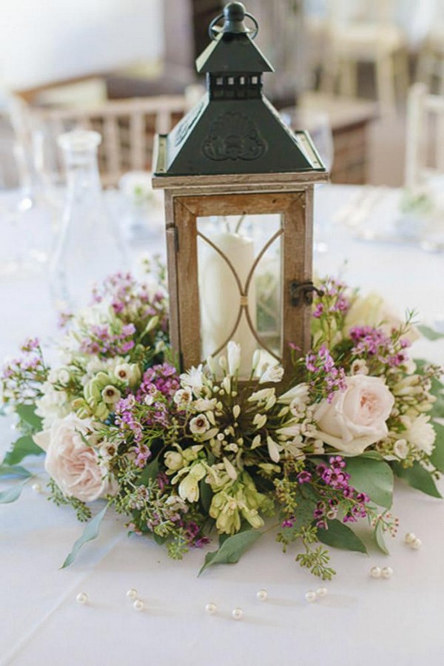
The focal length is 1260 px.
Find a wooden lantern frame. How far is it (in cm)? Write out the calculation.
Position in the image: (238, 203)
Edge pixels: (195, 365), (260, 175)
Size in pixels = sqrt((260 - 195)**2 + (365 - 175)**2) = 201 px
True size ~ 19.8 cm
Depth = focal length * true size / size in pixels = 1260 * 19.8 / 201 = 124.1 cm
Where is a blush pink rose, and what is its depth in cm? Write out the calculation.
Position in the image: (74, 459)
Edge pixels: (55, 421), (95, 499)
Size in pixels = sqrt((95 - 55)**2 + (499 - 421)**2) = 88 px
True size ~ 8.6 cm
Depth = focal length * true size / size in pixels = 1260 * 8.6 / 88 = 123.1 cm
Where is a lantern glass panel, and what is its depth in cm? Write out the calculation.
Position in the image: (241, 285)
Edge pixels: (238, 215), (244, 377)
Size in pixels = sqrt((244 - 238)**2 + (377 - 215)**2) = 162 px
True size ~ 16.6 cm
Depth = focal length * true size / size in pixels = 1260 * 16.6 / 162 = 129.1 cm
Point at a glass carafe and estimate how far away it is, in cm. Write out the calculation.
Position in the image: (83, 228)
Edge pixels: (81, 306), (84, 130)
Size in pixels = sqrt((84 - 81)**2 + (306 - 130)**2) = 176 px
True size ~ 23.5 cm
Depth = focal length * true size / size in pixels = 1260 * 23.5 / 176 = 168.2 cm
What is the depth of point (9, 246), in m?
1.99
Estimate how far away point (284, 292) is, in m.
1.27
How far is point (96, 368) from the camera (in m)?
1.29
